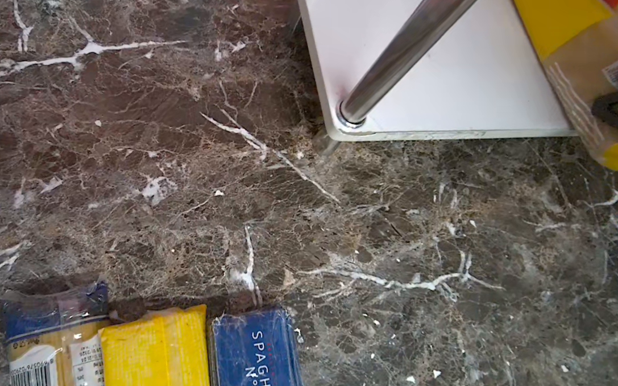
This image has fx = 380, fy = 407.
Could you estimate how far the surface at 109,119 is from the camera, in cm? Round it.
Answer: It's about 35 cm away.
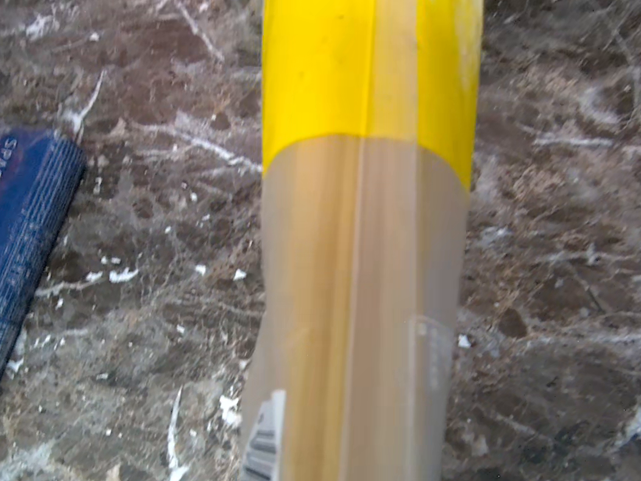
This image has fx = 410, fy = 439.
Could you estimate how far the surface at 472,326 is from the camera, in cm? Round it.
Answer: It's about 24 cm away.
